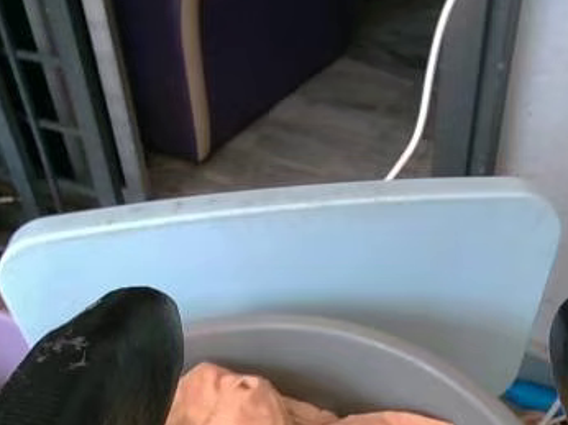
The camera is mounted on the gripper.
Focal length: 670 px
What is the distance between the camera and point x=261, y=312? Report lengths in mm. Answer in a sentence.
The camera is 430 millimetres from point x=261, y=312.
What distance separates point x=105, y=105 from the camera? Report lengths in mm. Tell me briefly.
Close to 1328 millimetres.
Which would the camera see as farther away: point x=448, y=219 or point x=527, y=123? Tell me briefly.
Looks like point x=527, y=123.
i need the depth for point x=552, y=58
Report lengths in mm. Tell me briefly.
834 millimetres, roughly.
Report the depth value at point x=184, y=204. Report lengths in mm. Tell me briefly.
433 millimetres from the camera.
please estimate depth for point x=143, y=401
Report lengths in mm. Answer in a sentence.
It's about 84 millimetres away.
